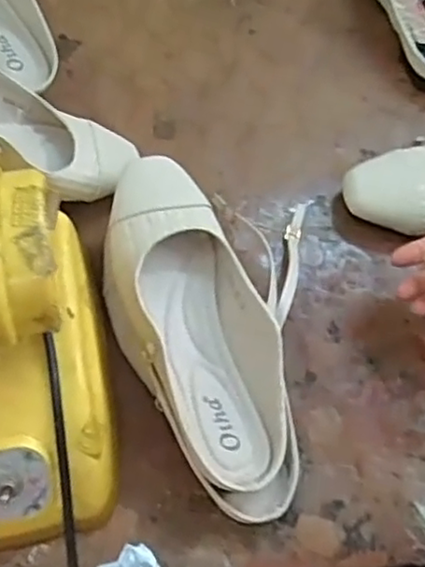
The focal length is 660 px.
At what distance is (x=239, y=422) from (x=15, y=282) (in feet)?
0.647

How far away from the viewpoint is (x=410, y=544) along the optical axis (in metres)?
0.477

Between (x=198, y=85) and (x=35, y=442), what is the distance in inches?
14.39

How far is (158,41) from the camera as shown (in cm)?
62.4

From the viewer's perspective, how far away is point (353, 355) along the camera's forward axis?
0.523 meters

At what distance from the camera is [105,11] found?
2.058ft

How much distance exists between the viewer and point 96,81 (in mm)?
587

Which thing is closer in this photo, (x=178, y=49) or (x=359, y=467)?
(x=359, y=467)

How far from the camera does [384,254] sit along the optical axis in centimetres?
55.8

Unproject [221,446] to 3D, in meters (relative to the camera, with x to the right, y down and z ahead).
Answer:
(0.004, 0.103, 0.451)

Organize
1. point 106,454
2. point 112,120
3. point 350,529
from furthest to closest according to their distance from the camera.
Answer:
1. point 112,120
2. point 350,529
3. point 106,454

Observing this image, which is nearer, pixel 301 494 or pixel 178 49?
pixel 301 494

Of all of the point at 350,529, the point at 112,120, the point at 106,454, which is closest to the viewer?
the point at 106,454

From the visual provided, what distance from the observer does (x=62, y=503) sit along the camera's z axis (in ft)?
1.398

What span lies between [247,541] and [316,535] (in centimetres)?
4.6

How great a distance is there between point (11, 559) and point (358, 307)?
306 mm

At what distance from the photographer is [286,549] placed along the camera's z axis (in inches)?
18.52

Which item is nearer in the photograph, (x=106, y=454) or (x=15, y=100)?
(x=106, y=454)

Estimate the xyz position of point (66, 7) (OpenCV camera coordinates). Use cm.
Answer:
(-14.6, -27.7, 62.7)

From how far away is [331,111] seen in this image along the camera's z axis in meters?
0.608

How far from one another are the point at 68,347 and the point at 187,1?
0.405 m

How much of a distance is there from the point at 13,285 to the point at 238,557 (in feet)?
0.816

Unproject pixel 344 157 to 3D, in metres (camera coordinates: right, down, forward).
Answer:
(0.115, -0.113, 0.598)
